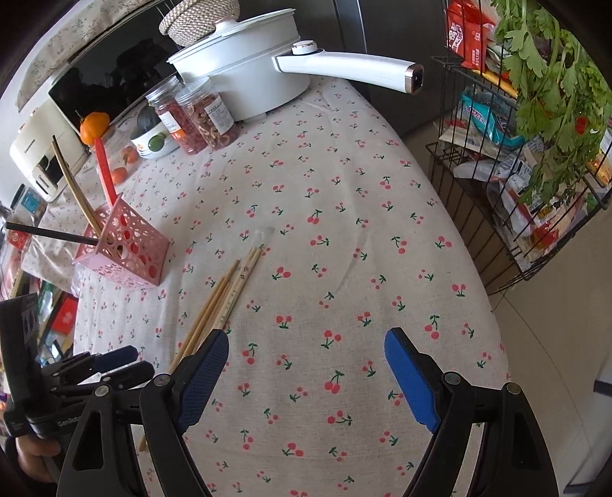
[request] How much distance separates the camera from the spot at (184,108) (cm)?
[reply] About 25.1 centimetres from the camera.
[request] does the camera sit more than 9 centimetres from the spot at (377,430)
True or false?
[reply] true
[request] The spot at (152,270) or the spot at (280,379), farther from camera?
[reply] The farther one is the spot at (152,270).
